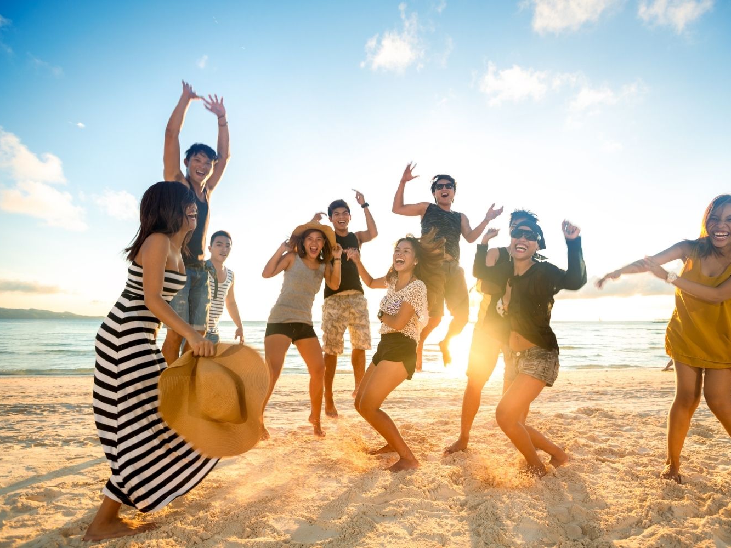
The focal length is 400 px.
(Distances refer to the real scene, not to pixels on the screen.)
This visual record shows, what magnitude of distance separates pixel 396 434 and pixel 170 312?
244 centimetres

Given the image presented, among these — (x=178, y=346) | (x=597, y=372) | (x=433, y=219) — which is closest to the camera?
(x=178, y=346)

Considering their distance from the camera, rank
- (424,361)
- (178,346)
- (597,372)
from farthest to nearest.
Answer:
1. (424,361)
2. (597,372)
3. (178,346)

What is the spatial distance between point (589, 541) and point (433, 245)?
2.95 m

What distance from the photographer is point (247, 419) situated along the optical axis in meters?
2.89

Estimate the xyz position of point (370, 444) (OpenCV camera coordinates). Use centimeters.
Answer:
(8, 208, 494)

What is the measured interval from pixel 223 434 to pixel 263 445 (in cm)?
223

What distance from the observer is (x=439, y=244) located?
4645 mm

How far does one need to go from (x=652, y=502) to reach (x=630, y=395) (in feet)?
22.3

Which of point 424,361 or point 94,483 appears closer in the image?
point 94,483

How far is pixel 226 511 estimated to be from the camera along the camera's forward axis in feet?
10.3

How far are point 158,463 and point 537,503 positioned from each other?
283 cm

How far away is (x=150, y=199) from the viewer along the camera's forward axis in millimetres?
2915

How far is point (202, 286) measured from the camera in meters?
4.96

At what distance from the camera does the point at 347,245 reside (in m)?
5.96

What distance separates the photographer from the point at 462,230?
594 centimetres

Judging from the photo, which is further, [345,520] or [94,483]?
[94,483]

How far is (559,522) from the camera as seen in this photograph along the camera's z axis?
2882 millimetres

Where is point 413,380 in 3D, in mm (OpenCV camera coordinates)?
(1423, 3086, 11669)

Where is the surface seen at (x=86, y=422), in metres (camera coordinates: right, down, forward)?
(-4.24, 2.27, 6.43)

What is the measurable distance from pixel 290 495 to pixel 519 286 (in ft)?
9.21

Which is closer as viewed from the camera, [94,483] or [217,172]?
[94,483]

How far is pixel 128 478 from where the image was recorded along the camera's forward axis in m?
2.68
